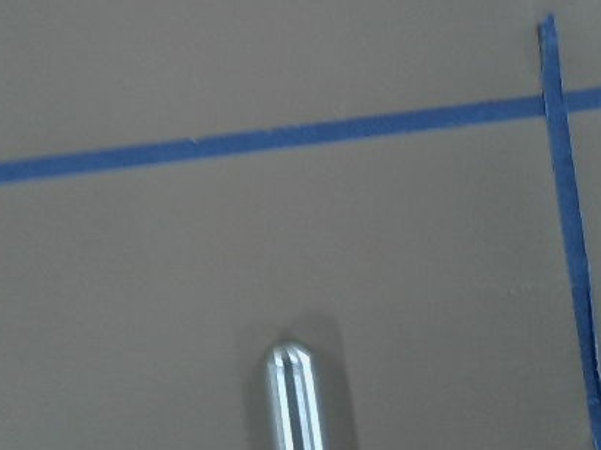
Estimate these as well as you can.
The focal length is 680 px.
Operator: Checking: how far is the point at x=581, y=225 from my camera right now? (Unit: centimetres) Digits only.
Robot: 31
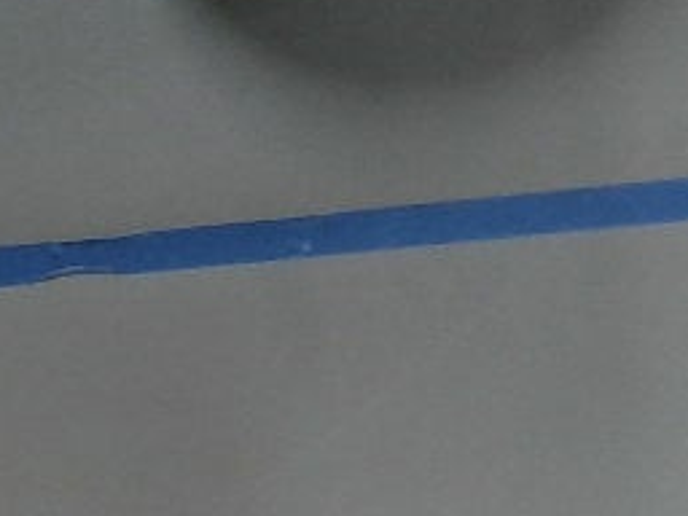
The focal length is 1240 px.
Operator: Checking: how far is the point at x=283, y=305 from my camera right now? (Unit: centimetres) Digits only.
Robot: 30
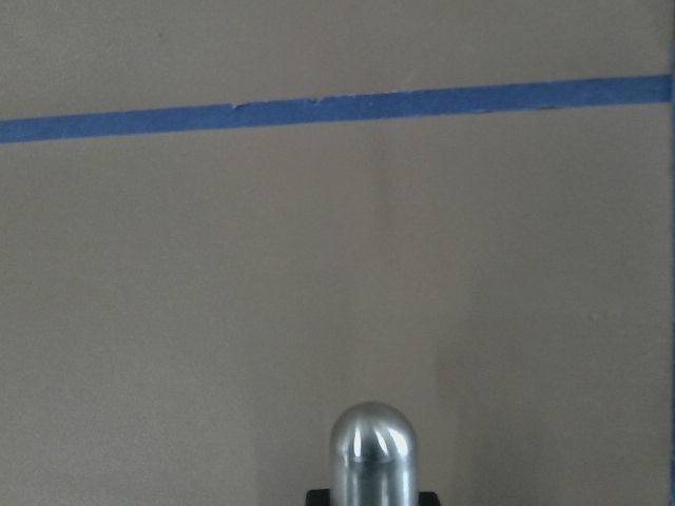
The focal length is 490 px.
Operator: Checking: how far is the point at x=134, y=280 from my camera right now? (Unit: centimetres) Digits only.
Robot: 21
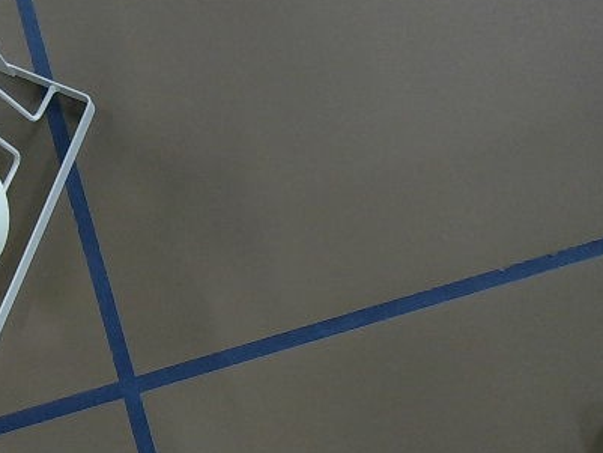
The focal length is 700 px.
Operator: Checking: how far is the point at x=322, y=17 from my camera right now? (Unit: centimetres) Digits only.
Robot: 45
